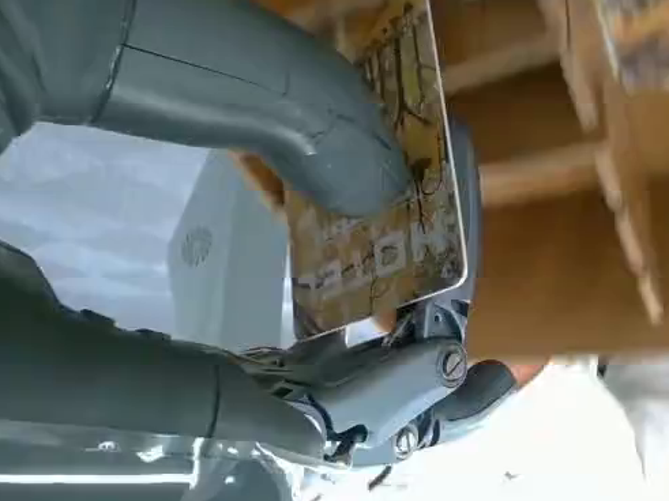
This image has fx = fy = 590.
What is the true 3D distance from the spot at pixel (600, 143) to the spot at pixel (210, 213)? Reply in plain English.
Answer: It's about 128.7 centimetres.
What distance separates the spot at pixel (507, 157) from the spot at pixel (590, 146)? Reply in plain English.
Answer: About 2.4 centimetres.
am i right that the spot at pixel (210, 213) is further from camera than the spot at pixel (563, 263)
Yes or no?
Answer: yes
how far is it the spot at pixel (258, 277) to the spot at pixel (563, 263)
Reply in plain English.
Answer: I get 118.8 centimetres.
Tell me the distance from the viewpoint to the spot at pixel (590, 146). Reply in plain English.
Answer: That's 15.3 centimetres.
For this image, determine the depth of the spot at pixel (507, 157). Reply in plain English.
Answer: I'd estimate 16.7 centimetres.
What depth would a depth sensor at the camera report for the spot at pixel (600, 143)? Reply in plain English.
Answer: About 15.2 centimetres.
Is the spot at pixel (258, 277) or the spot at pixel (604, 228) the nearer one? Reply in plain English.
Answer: That's the spot at pixel (604, 228).
